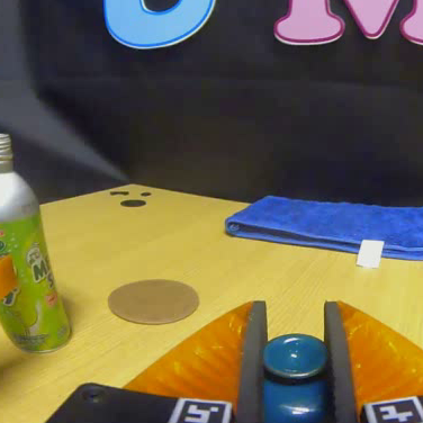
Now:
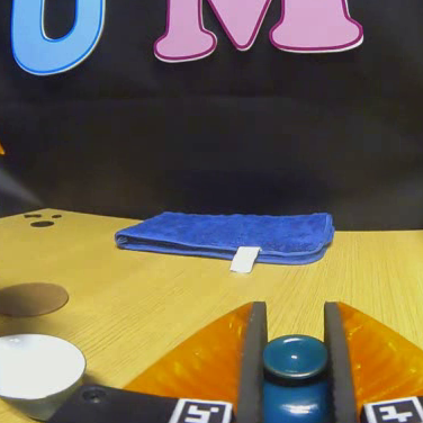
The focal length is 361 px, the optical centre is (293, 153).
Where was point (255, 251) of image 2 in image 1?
[380, 245]
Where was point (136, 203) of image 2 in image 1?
[235, 184]
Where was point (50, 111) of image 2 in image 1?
[147, 87]
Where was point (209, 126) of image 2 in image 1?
[329, 113]
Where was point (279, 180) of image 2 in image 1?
[394, 172]
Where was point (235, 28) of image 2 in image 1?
[365, 15]
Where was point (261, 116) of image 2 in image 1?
[384, 106]
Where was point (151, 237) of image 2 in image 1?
[265, 226]
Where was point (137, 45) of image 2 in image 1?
[254, 24]
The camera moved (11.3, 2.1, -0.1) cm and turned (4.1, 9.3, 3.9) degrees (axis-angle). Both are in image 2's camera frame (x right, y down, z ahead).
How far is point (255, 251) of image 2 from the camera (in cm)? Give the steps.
Match in image 1: (380, 245)
Lens distortion: too large to triangulate
Depth ≈ 52.7 cm
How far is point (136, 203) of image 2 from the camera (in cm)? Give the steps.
Match in image 1: (235, 184)
Lens distortion: too large to triangulate
Depth ≈ 74.6 cm
